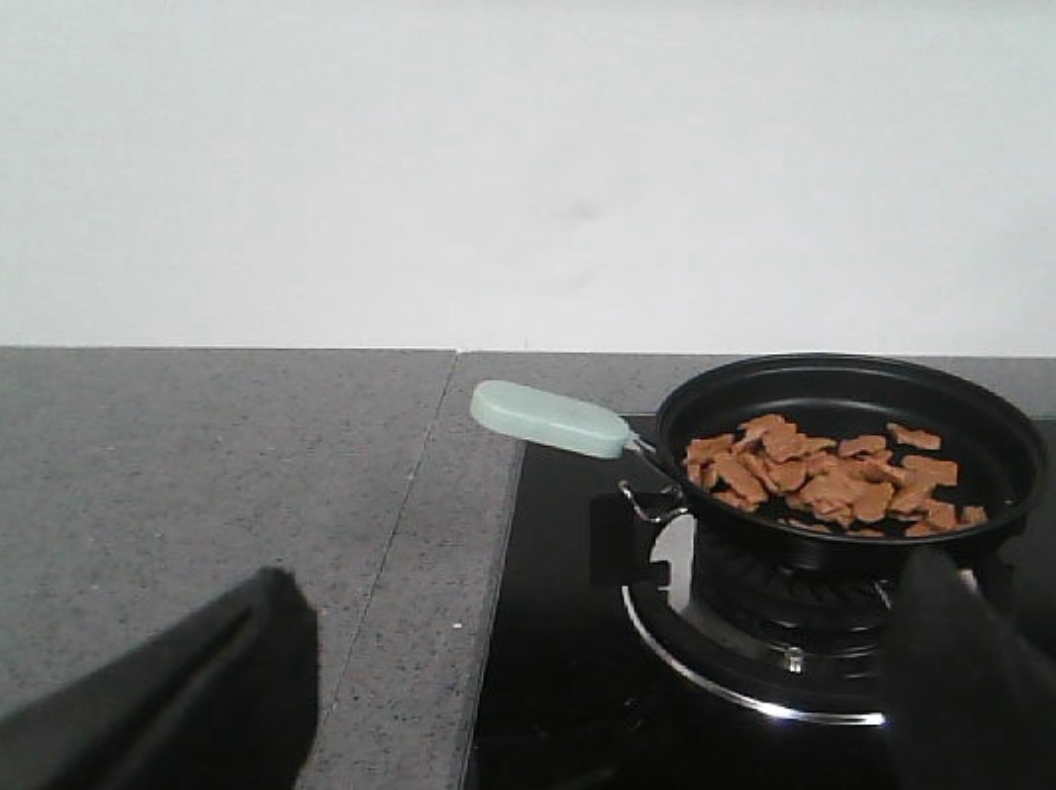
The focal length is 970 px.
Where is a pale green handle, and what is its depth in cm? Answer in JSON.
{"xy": [551, 418], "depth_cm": 38.2}
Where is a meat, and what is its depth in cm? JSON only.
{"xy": [835, 472], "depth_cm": 42.2}
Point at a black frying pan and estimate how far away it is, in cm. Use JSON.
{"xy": [993, 448], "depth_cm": 43.0}
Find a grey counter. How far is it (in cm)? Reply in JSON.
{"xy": [189, 493], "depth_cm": 54.1}
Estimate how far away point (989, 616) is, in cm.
9.6
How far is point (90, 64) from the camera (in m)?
0.60
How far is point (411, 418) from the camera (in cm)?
61.7
